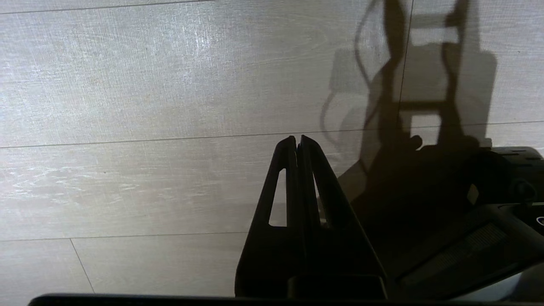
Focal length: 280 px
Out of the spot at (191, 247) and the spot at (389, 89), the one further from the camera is the spot at (191, 247).
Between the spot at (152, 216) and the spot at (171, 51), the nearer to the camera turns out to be the spot at (171, 51).
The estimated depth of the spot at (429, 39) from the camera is 38.9 centimeters.
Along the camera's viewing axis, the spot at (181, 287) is 60.3 centimeters out.
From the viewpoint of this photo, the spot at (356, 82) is 41.6 centimeters away.
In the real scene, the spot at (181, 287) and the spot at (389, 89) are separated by 57.1 centimeters, point to point.
